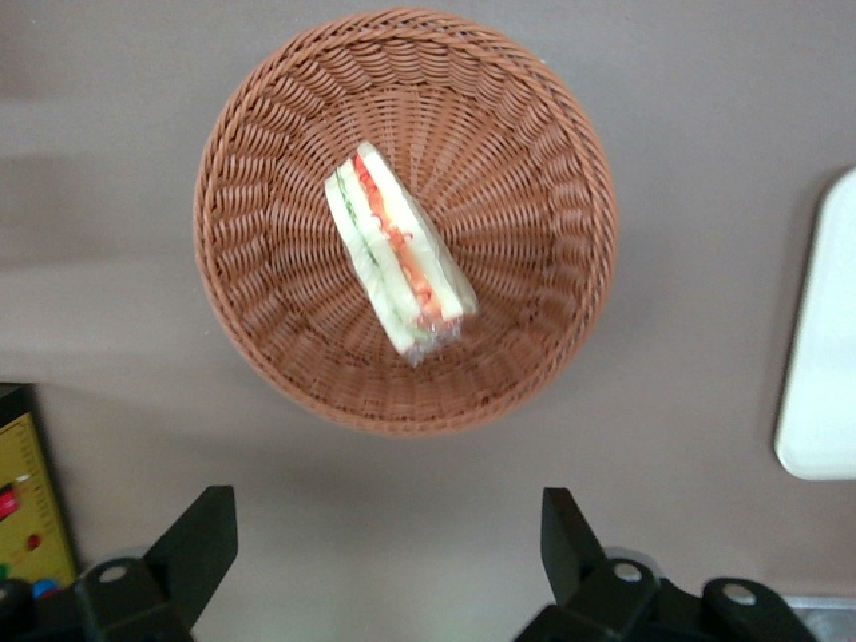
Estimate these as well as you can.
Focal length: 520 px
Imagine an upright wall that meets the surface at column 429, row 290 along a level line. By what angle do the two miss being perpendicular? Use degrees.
37

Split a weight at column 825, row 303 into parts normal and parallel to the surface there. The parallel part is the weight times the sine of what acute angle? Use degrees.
5

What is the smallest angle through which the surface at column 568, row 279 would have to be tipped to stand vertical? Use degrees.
25

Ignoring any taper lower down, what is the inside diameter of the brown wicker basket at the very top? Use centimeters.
27

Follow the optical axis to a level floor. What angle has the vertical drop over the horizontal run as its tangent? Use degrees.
71

